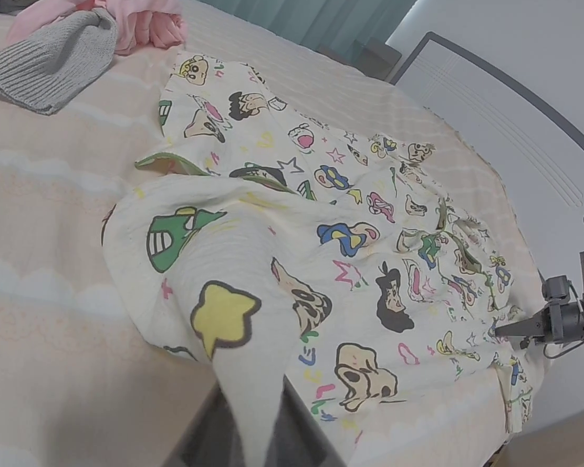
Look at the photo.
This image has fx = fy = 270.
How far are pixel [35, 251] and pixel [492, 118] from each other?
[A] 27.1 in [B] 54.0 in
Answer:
[B]
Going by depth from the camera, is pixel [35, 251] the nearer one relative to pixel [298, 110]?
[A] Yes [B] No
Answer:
[A]
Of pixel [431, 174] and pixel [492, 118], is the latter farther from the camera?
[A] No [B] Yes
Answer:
[B]
